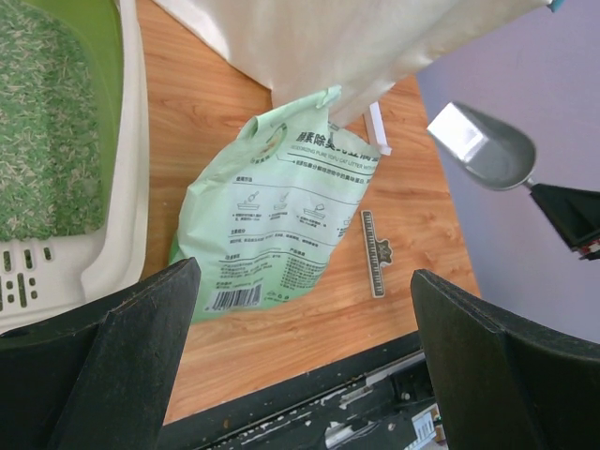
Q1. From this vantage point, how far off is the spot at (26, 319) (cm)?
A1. 25.7 cm

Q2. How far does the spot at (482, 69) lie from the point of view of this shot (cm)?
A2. 83.9 cm

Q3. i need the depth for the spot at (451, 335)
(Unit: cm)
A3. 10.7 cm

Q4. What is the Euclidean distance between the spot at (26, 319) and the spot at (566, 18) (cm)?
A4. 97.1 cm

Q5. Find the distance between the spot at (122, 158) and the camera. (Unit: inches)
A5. 11.8 in

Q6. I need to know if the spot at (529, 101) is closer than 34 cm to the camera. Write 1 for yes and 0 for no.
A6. 0

